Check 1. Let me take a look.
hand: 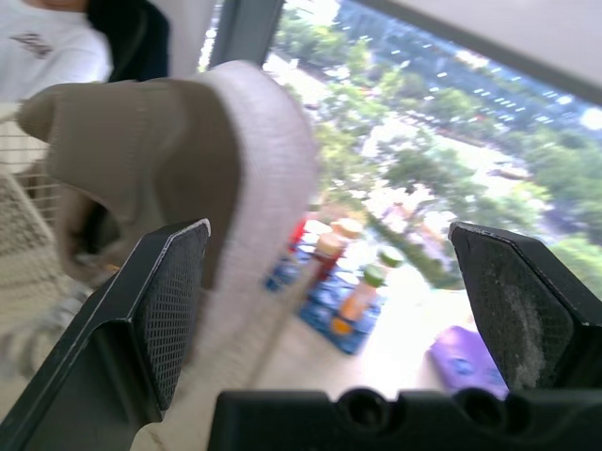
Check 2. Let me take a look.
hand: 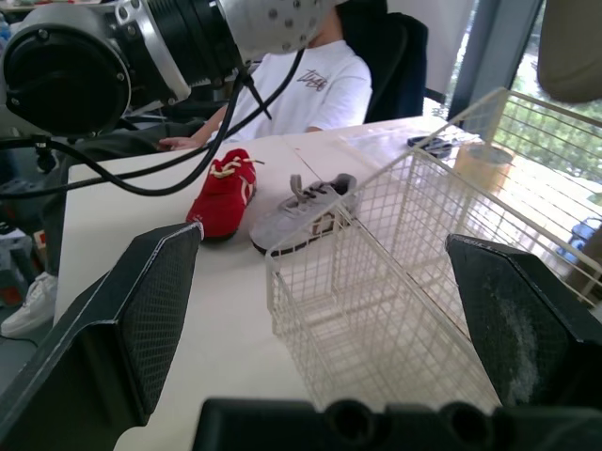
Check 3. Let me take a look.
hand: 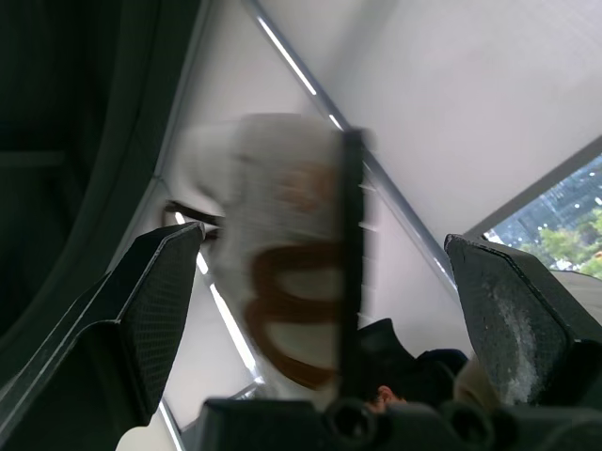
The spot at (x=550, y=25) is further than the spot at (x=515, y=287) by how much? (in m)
0.638 m.

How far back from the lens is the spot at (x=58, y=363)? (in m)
0.057 m.

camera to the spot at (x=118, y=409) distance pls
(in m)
0.068 m.

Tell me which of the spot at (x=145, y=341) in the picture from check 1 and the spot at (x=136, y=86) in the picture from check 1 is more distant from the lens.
The spot at (x=136, y=86) in the picture from check 1.

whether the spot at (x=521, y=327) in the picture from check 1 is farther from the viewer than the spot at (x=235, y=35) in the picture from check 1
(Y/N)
N.

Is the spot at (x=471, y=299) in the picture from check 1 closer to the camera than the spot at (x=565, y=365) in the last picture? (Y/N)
N.

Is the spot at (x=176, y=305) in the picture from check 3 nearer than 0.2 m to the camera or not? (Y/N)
Y.

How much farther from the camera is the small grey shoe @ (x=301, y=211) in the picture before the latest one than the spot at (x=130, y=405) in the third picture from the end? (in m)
0.378 m.

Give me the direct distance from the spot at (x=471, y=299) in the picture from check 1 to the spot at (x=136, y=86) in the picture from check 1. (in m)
0.170 m.

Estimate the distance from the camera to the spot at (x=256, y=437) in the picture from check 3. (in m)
0.047 m.

